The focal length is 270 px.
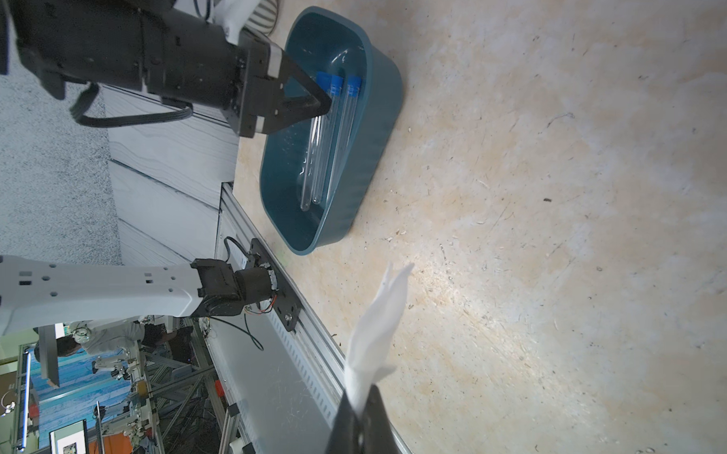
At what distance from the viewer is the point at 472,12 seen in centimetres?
24.1

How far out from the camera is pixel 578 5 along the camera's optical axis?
19.2cm

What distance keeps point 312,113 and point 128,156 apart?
475 millimetres

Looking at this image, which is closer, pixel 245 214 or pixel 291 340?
pixel 291 340

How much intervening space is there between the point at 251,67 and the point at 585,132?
23.8 centimetres

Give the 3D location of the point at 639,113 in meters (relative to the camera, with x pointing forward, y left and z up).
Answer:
(0.174, -0.173, 0.066)

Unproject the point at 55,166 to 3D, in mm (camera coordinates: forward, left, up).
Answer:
(467, 529, 98)

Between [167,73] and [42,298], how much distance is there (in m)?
0.276

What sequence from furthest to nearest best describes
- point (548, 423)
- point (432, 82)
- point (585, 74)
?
point (432, 82), point (548, 423), point (585, 74)

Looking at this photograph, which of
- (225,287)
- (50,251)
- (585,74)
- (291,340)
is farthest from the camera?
(50,251)

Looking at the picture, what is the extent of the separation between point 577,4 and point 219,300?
20.11 inches

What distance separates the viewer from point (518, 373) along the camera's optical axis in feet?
0.758

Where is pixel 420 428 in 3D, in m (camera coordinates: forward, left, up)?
(0.308, -0.066, -0.218)

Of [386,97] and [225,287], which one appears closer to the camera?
[386,97]

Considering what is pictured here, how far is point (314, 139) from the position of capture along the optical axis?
0.396 meters

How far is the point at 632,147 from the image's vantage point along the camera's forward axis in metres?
0.176

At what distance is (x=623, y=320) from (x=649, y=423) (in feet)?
0.210

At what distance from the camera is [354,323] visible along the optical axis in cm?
37.6

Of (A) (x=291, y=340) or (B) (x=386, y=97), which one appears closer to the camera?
(B) (x=386, y=97)

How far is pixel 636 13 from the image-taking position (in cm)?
17.3

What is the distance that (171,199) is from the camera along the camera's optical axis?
2.023 feet

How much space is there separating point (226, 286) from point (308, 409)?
0.247 m

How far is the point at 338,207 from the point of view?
30.9 centimetres
